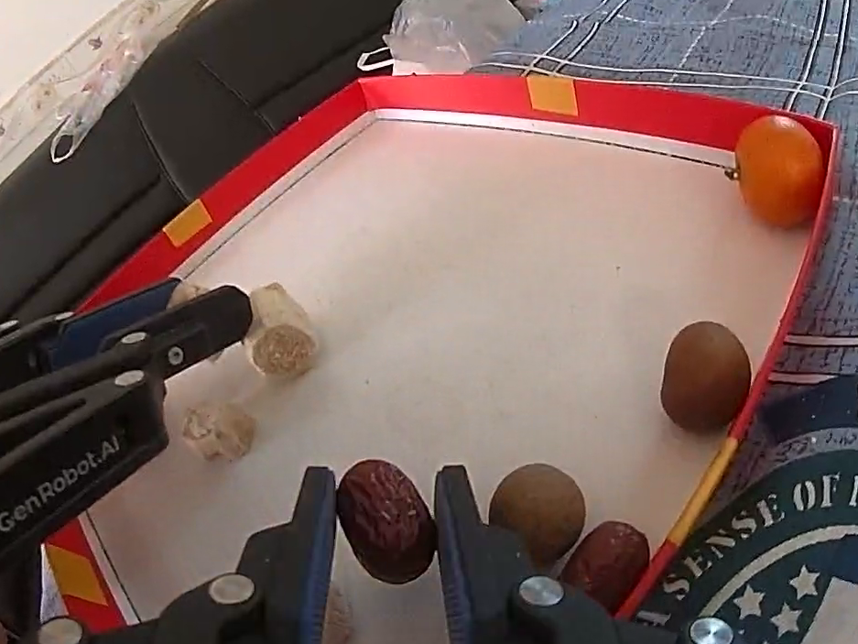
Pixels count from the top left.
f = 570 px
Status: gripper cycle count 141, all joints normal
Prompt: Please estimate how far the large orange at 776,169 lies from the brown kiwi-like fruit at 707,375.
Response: 7.6 cm.

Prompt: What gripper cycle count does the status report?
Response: 141

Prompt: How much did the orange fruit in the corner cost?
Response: Can't tell from the photo.

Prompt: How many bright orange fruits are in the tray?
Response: One.

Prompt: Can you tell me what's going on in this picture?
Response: Black gripper jaws are around a wrinkled dark red date above a shallow red-edged tray that holds an orange, brown round fruits and some pale chunks, with another gripper reaching in from the left.

